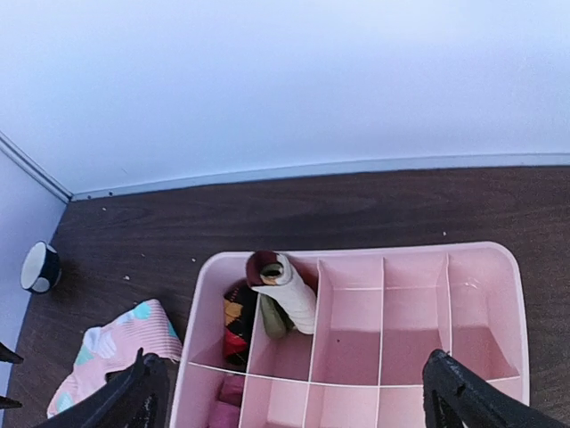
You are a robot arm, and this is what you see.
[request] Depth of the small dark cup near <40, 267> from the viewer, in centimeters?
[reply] 45.1 centimeters.
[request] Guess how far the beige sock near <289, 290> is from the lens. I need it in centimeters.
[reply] 25.9 centimeters.
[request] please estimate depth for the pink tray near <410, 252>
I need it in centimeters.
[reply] 24.7 centimeters.
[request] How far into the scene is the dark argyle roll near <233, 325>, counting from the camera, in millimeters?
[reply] 307 millimeters.
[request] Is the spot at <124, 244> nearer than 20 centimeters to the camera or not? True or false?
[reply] False.
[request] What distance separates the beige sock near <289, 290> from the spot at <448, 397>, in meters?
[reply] 0.194 meters.
